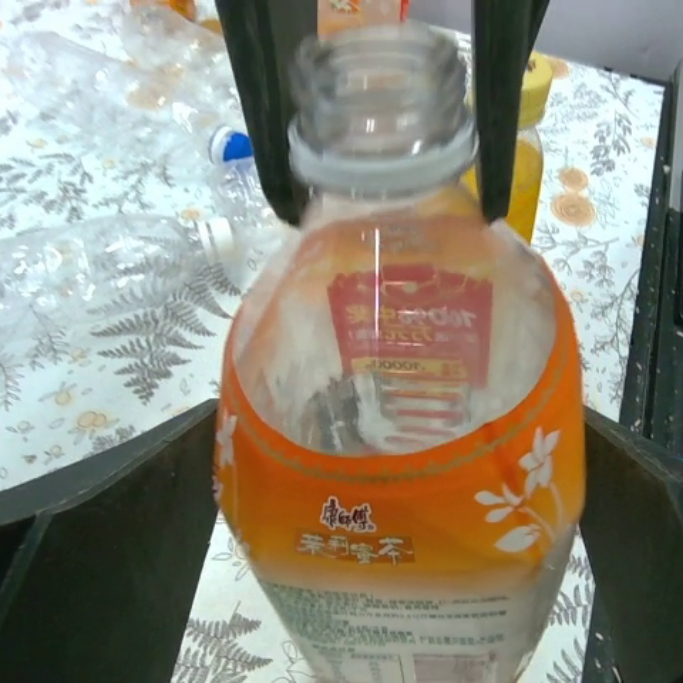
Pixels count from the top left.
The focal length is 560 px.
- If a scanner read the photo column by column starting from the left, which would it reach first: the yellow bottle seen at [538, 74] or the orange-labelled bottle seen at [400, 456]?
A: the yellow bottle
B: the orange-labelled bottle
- B
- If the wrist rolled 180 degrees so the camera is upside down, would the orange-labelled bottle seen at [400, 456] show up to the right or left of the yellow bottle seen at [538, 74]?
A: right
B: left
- A
